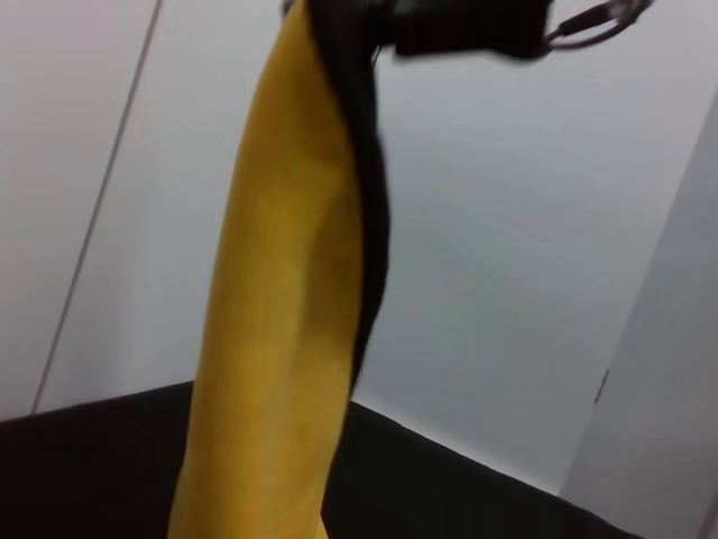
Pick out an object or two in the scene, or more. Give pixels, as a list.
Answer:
- towel [281, 336]

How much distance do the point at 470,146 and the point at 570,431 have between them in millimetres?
359

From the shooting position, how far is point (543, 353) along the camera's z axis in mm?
815

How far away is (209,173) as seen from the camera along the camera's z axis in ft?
2.080

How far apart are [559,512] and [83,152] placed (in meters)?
0.606

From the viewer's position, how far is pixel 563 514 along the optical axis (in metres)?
0.756

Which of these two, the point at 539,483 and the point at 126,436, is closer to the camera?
the point at 126,436

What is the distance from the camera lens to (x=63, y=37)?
44.9cm

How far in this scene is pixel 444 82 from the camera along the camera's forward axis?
83.2 centimetres

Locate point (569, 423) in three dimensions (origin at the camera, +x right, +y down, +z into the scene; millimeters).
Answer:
(257, 179, 812)

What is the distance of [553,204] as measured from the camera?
0.807m

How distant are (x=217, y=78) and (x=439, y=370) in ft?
1.446

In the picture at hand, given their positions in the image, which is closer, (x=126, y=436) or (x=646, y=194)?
(x=126, y=436)

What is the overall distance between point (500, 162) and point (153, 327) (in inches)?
17.51

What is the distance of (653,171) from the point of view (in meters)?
0.786

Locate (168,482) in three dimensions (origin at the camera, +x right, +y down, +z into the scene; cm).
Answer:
(-13.7, 15.7, 51.5)

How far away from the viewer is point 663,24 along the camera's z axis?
776 millimetres
